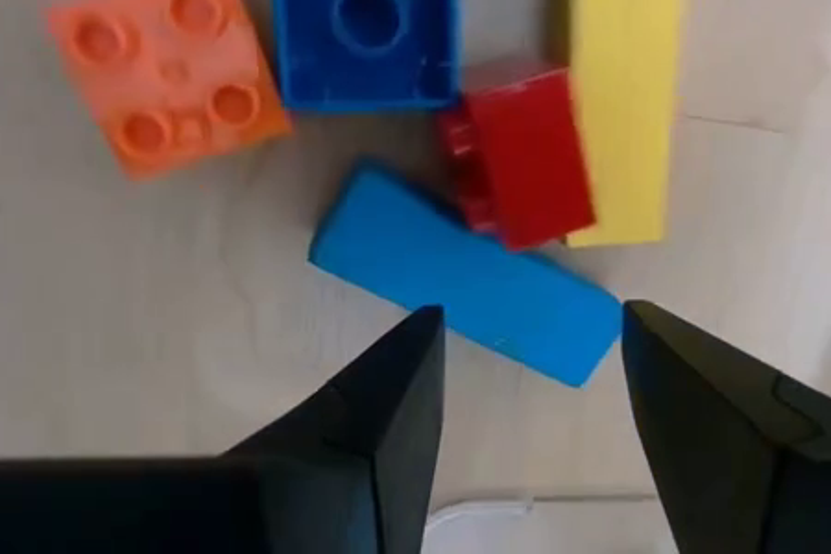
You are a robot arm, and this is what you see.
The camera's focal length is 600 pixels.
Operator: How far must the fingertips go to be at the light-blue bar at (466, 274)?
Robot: About 2.5 centimeters straight-line.
